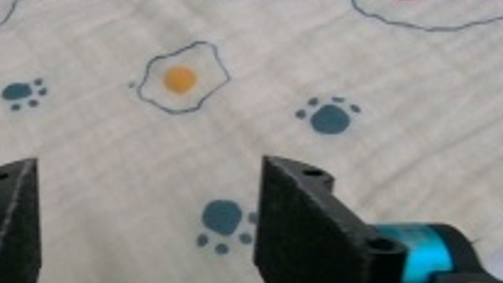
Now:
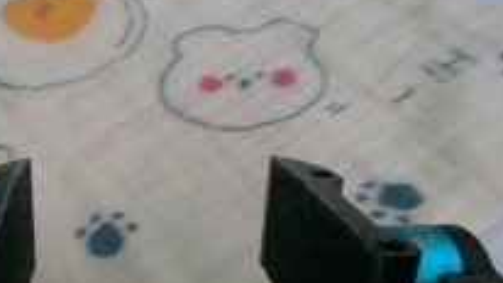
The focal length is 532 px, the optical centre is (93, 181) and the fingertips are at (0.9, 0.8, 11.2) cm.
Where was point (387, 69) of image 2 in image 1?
out of view
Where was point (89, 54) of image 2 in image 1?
out of view
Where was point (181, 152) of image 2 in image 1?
[390, 49]
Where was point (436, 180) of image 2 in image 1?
out of view
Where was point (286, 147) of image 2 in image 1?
out of view
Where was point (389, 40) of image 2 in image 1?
out of view
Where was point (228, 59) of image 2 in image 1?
out of view
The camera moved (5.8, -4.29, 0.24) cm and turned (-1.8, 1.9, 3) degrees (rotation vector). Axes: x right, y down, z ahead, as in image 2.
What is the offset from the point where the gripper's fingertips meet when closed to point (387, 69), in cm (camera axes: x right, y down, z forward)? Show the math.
Match in image 1: out of view, so can't triangulate
Depth by eye ~ 16.9 cm
Right of the camera = (x - centre x) * depth / focal length = (387 - 93) * 16.9 / 532 = 9.3 cm
Down from the camera = (y - centre y) * depth / focal length = (69 - 181) * 16.9 / 532 = -3.6 cm
Offset = (right, down, depth) - fingertips = (9.3, -3.6, 16.9) - (0.9, 0.8, 11.2) = (8.4, -4.4, 5.7) cm
Between the fingers? no
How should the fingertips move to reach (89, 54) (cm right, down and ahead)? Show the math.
Match in image 1: out of view, so can't triangulate
Depth by eye ~ 19.7 cm
Right of the camera = (x - centre x) * depth / focal length = (89 - 93) * 19.7 / 532 = -0.1 cm
Down from the camera = (y - centre y) * depth / focal length = (54 - 181) * 19.7 / 532 = -4.7 cm
Offset = (right, down, depth) - fingertips = (-0.1, -4.7, 19.7) - (0.9, 0.8, 11.2) = (-1.0, -5.5, 8.5) cm
Between the fingers? no
